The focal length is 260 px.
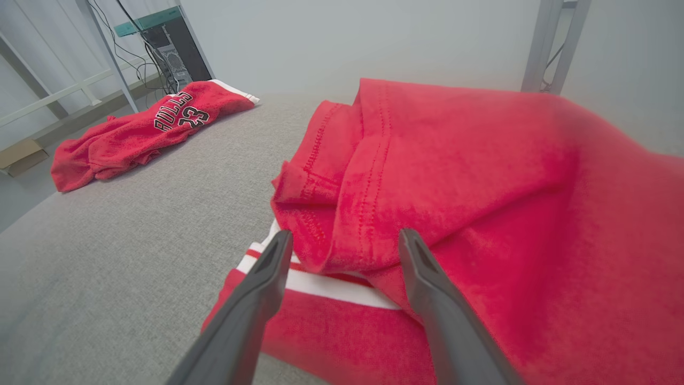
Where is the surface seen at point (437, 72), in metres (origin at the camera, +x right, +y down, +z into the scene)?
(0.212, -0.311, 0.570)

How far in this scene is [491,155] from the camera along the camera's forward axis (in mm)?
111

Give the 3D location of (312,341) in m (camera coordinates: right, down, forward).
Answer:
(-0.011, 0.051, 0.104)

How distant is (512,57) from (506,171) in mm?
539

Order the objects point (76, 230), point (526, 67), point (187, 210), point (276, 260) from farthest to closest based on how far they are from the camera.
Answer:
1. point (526, 67)
2. point (76, 230)
3. point (187, 210)
4. point (276, 260)

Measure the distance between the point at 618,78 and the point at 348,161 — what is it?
23.52 inches

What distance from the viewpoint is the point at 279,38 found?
2.327ft

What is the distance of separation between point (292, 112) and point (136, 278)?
24.2cm

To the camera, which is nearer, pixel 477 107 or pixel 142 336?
pixel 477 107

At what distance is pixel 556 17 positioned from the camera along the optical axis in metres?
0.42

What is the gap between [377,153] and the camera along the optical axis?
0.427 ft

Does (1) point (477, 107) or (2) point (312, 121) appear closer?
(1) point (477, 107)

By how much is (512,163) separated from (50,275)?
13.05 inches

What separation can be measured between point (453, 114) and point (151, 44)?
1563mm

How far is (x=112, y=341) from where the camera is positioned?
0.487ft

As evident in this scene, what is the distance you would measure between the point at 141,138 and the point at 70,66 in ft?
6.63

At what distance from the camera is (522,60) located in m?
0.48

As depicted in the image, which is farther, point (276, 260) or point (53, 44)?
point (53, 44)

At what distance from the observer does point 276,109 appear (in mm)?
347

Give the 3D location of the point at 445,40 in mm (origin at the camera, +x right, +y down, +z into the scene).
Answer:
(212, -351, 523)

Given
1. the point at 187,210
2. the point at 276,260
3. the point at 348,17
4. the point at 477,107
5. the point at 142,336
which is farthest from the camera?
the point at 348,17

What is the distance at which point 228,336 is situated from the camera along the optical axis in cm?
6.2

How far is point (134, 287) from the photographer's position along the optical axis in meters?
0.17
